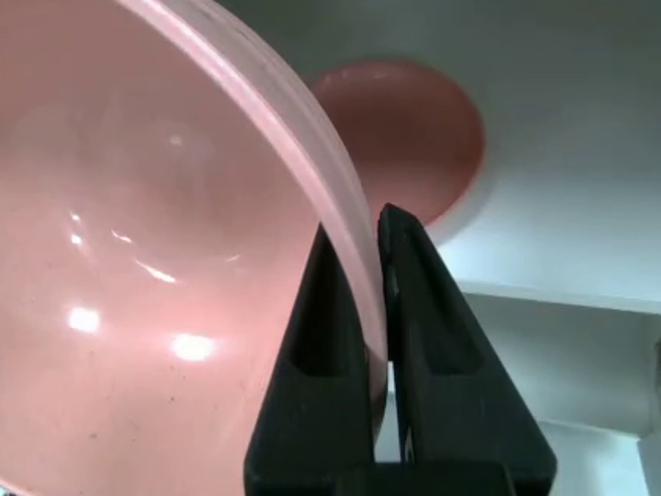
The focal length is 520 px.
Q: How far does point 193,277 lie from the point of view of this shot?
A: roughly 0.158 m
Q: Depth-wise, which is further back, point 509,218 or the bowl near 69,250?
A: point 509,218
Q: How far off is point 270,261 from whoever took this picture?
A: roughly 0.143 m
